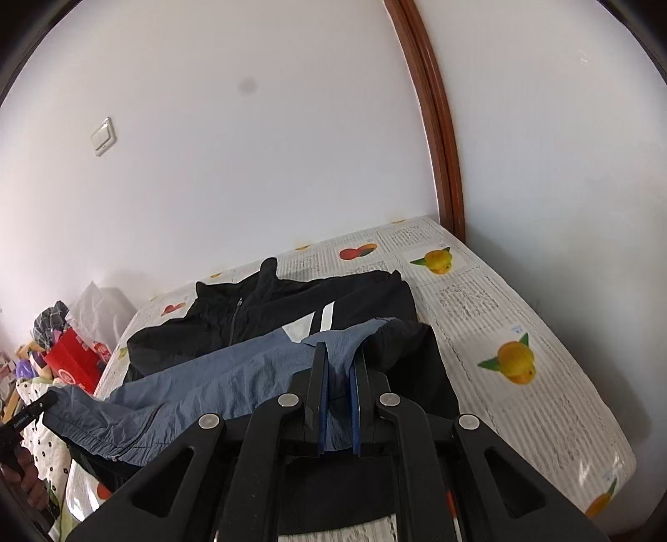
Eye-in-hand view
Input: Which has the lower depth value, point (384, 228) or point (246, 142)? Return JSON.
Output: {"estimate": "point (246, 142)"}
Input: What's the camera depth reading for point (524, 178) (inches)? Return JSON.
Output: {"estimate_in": 12.5}
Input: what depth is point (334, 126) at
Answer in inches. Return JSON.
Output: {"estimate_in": 19.5}
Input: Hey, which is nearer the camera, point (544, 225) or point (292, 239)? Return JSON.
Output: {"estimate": "point (544, 225)"}
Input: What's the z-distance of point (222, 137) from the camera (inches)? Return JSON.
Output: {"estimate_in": 18.5}
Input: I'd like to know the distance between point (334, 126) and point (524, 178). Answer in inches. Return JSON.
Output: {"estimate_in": 15.9}
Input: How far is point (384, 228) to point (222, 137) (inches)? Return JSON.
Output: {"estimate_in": 17.4}
